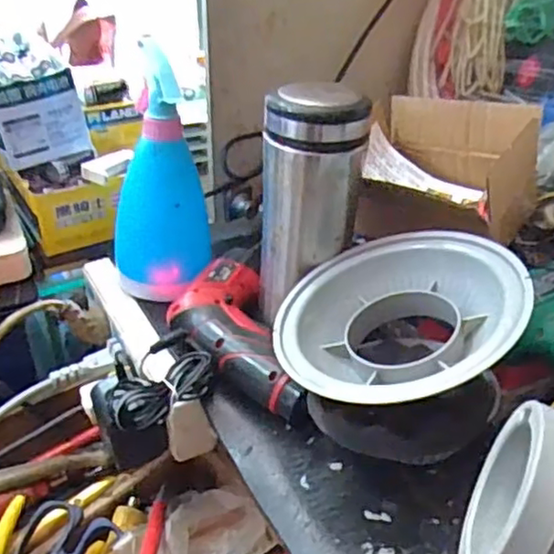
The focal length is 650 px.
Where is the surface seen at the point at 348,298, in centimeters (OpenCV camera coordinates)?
(4.9, 1.5, 44.5)

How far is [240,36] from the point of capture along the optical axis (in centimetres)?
58.1

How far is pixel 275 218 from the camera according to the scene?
462mm

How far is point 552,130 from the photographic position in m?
0.571

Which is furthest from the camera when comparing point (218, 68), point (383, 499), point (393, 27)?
point (393, 27)

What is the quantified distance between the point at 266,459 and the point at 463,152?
0.300m

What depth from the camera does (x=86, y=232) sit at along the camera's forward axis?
63.1cm

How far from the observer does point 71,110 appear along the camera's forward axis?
59.1 centimetres

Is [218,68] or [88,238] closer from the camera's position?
[218,68]

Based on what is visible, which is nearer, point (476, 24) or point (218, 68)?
point (218, 68)

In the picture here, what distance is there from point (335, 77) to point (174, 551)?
0.472 m

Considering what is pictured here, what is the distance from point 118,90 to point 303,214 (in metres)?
0.308

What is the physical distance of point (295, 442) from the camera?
17.27 inches

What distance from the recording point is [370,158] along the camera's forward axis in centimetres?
55.6

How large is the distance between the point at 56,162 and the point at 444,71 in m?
0.403

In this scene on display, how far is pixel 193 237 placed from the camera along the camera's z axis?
0.549 metres

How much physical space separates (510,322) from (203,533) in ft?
0.965

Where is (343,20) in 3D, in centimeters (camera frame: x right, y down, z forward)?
(6.6, -25.4, 65.2)

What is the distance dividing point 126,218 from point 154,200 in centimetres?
3.2

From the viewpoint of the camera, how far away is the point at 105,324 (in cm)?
57.0

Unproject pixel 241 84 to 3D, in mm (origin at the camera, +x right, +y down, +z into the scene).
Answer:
(-32, -176, 599)

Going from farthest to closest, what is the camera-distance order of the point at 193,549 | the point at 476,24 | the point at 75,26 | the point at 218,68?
the point at 75,26 > the point at 476,24 > the point at 218,68 > the point at 193,549

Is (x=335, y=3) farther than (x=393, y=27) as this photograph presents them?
No
